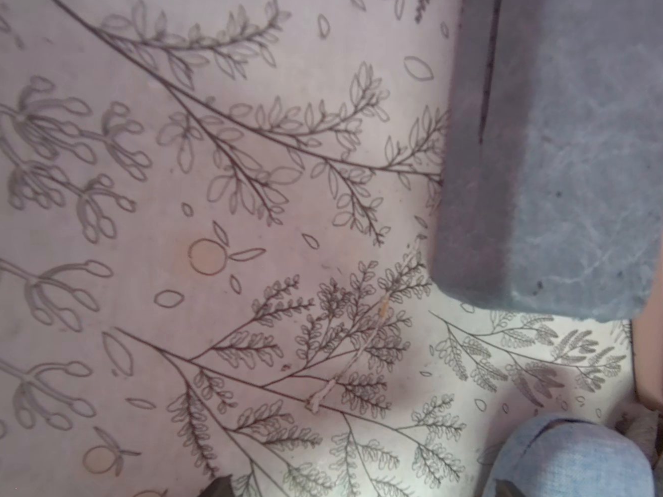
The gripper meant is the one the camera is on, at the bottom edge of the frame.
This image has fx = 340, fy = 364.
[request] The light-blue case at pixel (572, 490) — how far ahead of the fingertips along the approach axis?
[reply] 10 millimetres
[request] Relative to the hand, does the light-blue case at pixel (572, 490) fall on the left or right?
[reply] right
